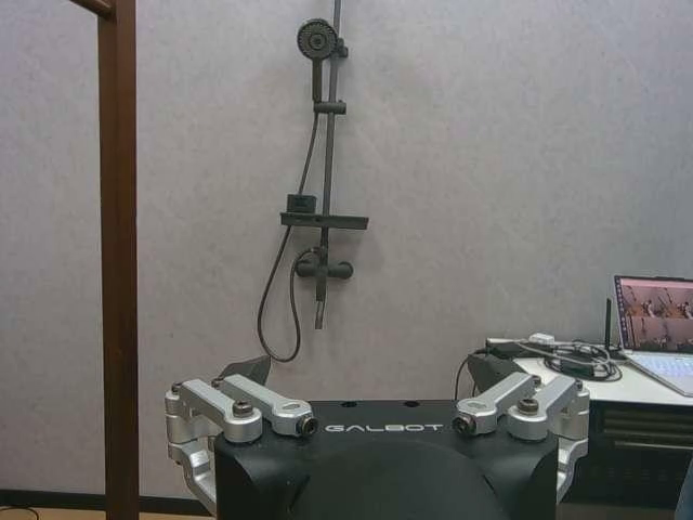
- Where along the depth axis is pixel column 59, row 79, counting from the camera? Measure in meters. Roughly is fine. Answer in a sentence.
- In camera coordinates, pixel column 59, row 79 has a depth of 1.42 meters.
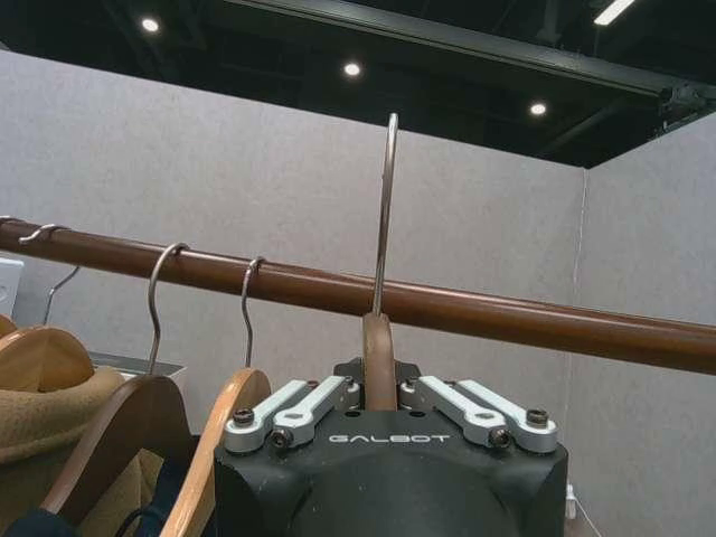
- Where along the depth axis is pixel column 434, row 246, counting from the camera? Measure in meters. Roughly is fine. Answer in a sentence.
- In camera coordinates, pixel column 434, row 246 has a depth of 1.94 meters.
